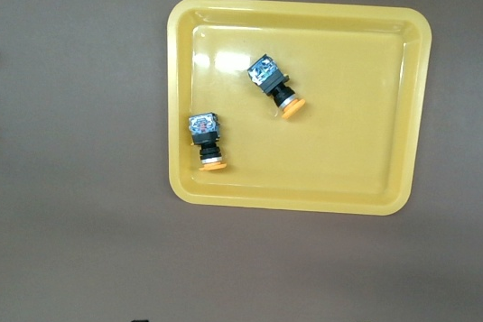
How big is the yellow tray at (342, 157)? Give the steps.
True size ≈ 33.4 cm
Opposite edges: (169, 98), (421, 113)
Apparent size = sqrt((421 - 169)^2 + (113 - 98)^2) = 252 px
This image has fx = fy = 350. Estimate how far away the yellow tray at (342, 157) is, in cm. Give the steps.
Depth = focal length * true size / apparent size = 350 * 33.4 / 252 = 46.4 cm
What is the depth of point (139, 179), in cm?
51.6
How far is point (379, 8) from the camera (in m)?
0.432
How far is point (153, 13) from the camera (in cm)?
46.5
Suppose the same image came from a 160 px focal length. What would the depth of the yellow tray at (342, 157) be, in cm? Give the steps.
Depth = focal length * true size / apparent size = 160 * 33.4 / 252 = 21.2 cm
